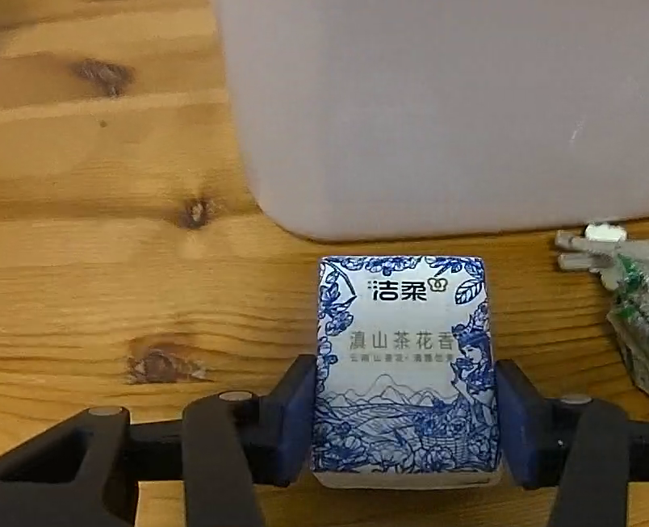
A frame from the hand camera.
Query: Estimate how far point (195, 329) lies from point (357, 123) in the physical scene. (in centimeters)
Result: About 8.9 cm.
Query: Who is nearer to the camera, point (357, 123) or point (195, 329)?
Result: Point (357, 123).
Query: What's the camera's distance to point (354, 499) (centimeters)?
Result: About 16.6 cm.
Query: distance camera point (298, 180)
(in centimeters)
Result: About 18.4 cm.
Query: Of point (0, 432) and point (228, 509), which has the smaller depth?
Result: Point (228, 509).
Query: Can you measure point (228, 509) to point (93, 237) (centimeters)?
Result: About 17.2 cm.
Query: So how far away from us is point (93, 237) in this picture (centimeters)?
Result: About 22.1 cm.
